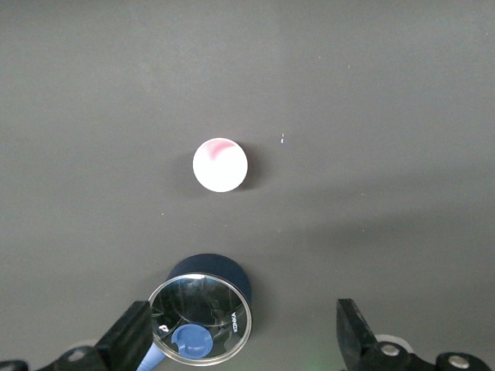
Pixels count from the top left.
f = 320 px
The dark blue pot at pixel (207,308) lies to the gripper's left.
The scene depth at the dark blue pot at pixel (207,308) is 19.5 inches.
